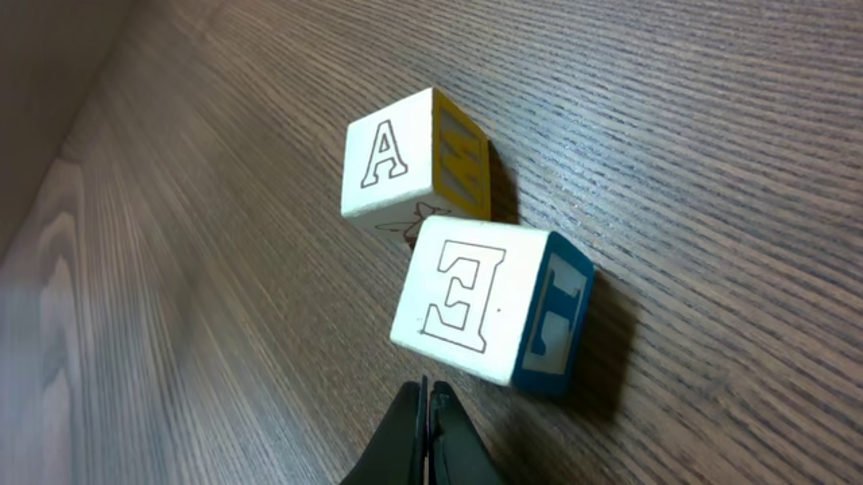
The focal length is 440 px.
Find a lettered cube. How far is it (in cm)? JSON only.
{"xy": [414, 175], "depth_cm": 10.5}
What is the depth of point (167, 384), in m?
0.208
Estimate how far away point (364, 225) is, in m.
0.123
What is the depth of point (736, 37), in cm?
9.9
